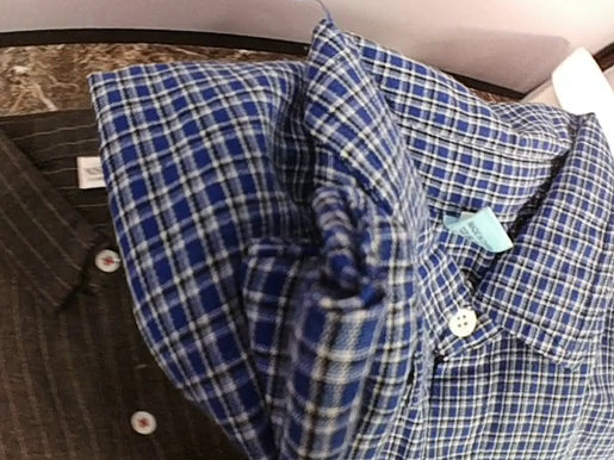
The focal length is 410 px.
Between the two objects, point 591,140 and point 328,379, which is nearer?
point 328,379

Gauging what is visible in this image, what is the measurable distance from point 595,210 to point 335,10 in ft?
1.186

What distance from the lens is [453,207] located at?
0.499 feet

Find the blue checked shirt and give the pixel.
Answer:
(382, 298)

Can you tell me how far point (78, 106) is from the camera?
0.302m

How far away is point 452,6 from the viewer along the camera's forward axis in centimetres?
43.1

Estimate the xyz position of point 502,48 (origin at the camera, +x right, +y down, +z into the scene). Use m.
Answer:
(0.302, -0.274, 0.535)

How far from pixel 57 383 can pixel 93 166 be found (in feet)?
0.383

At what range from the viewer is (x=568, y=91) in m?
0.370

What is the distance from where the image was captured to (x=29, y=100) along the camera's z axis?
11.10 inches

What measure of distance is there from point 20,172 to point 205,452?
17.4 cm

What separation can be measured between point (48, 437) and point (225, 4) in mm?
398

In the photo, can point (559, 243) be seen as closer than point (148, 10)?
Yes

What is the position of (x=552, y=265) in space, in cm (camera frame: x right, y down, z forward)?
(10.7, 1.5, 15.6)

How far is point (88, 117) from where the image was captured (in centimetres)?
21.3

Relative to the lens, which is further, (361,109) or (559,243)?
(559,243)

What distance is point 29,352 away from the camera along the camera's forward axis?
0.156 m

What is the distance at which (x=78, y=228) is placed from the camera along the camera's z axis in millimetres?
183
